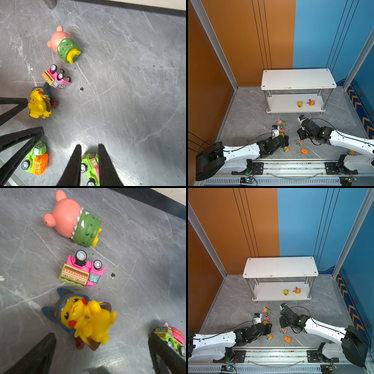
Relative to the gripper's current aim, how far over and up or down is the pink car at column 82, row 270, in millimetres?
21 millimeters left and 41 millimeters up.

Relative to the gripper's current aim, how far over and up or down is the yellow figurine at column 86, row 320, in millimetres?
15 millimeters left and 10 millimeters up.

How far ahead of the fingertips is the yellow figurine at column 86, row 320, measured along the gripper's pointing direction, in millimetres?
Around 12 millimeters.

